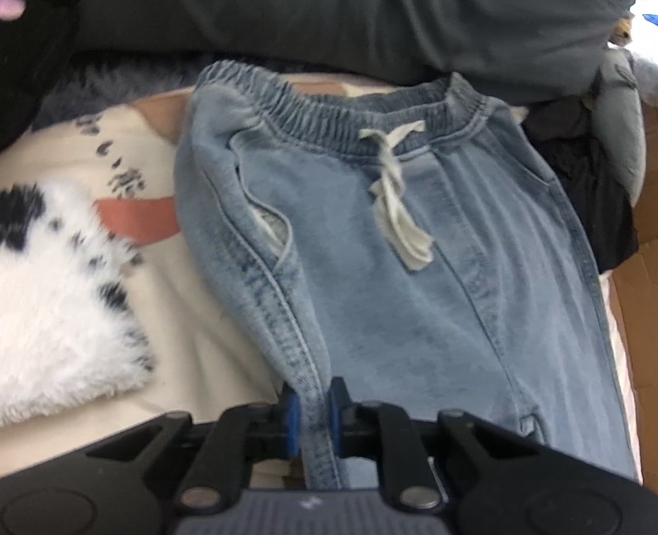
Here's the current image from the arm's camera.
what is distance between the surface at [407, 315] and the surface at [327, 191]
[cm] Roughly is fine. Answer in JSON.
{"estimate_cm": 10}
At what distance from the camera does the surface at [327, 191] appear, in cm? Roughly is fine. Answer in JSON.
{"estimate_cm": 26}
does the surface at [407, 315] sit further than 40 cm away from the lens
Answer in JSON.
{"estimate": false}
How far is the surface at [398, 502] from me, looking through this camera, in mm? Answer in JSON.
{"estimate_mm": 54}
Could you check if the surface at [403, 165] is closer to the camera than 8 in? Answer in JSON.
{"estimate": false}
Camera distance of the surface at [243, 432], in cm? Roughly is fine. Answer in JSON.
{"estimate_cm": 8}
